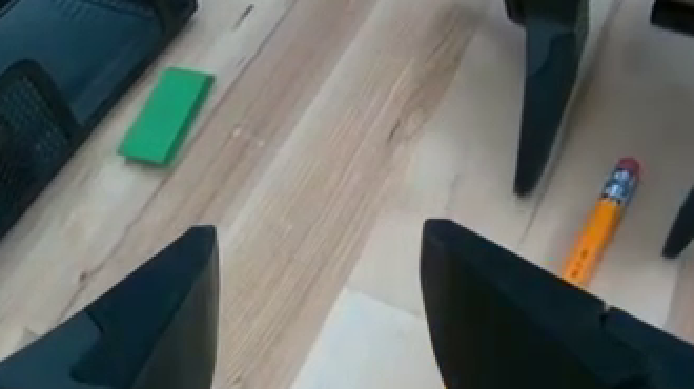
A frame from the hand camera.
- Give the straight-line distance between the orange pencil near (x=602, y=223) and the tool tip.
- Around 140 millimeters
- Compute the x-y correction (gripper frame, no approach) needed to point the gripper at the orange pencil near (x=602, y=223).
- Right 96 millimeters and down 43 millimeters
